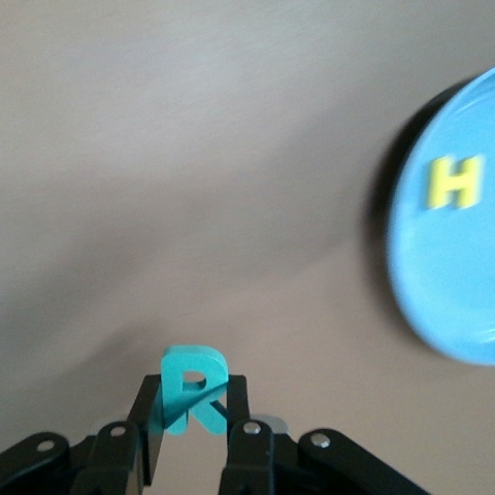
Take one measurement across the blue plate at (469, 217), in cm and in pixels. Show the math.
Actual size ≈ 17.4 cm
Edges: (467, 84), (467, 361)
Size in pixels = 361 - 84 = 277 px
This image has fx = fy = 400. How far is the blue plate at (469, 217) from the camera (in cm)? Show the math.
Depth = focal length × actual size / size in pixels = 400 × 17.4 / 277 = 25.1 cm
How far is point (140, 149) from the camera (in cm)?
21.7
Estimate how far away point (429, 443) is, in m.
0.306
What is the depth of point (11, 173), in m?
0.207
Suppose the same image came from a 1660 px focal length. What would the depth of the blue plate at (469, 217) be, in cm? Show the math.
Depth = focal length × actual size / size in pixels = 1660 × 17.4 / 277 = 104.3 cm
